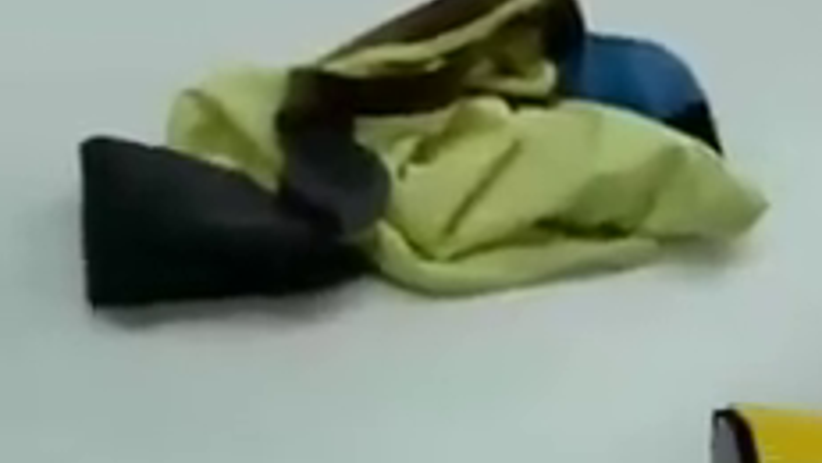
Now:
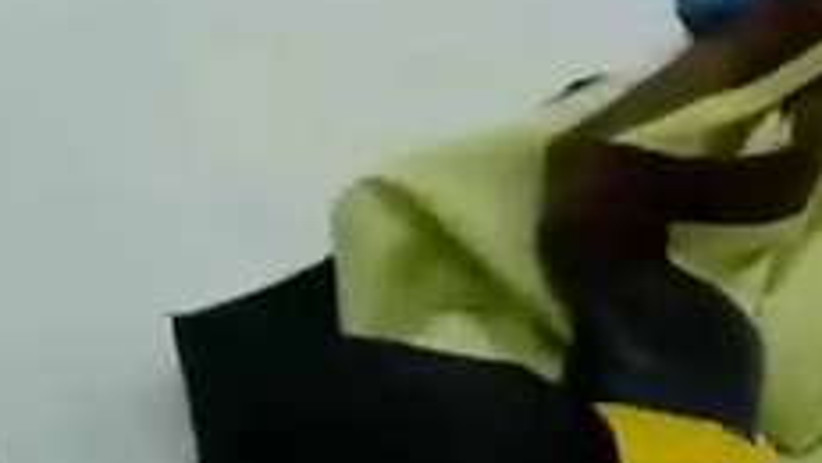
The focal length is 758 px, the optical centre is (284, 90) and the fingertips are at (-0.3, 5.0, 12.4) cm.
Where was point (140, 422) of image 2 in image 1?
[51, 219]
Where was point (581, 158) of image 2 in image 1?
[302, 78]
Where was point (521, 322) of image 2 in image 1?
[260, 163]
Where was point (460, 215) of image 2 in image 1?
[235, 108]
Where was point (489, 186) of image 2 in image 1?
[253, 94]
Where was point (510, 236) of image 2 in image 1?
[260, 120]
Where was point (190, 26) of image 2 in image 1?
[131, 27]
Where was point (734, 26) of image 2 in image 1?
[423, 10]
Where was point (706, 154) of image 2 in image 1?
[373, 76]
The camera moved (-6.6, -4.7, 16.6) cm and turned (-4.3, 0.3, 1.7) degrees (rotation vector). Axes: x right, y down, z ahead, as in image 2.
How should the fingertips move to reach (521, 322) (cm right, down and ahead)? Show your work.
Same point in image 1: (260, 163)
Lens distortion: large, but it has little effect on this depth
With the camera's turn undone = (260, 163) rotated by (4.3, -0.3, -1.7) degrees = (257, 107)
Disparity in x = 257 - 521 = -264 px
Pixels from centre = 257 - 284 = -27 px
Depth = (focal length * move right - pixels from centre * move ahead) / disparity = (758 * (-6.6) - (-27) * 16.6) / (-264) = (-5002.8 - (-448.2)) / (-264) = -4554.6 / (-264) = 17.3 cm
Right of the camera ≈ 5.8 cm
Down from the camera ≈ 5.6 cm
Offset = (right, down, depth) - fingertips = (5.8, 5.6, 17.3) - (-0.3, 5.0, 12.4) = (6.1, 0.6, 4.9) cm
If I closed now, would that point be between the fingertips? no
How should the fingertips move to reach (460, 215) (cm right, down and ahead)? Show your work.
Same point in image 1: (235, 108)
Lens distortion: small
With the camera's turn undone = (235, 108) rotated by (4.3, -0.3, -1.7) degrees = (231, 53)
Disparity in x = 231 - 460 = -229 px
Pixels from centre = 231 - 284 = -53 px
Depth = (focal length * move right - pixels from centre * move ahead) / disparity = (758 * (-6.6) - (-53) * 16.6) / (-229) = (-5002.8 - (-879.8)) / (-229) = -4123 / (-229) = 18.0 cm
Right of the camera ≈ 4.3 cm
Down from the camera ≈ 3.1 cm
Offset = (right, down, depth) - fingertips = (4.3, 3.1, 18.0) - (-0.3, 5.0, 12.4) = (4.6, -1.9, 5.6) cm
If I closed now, would that point be between the fingertips? no
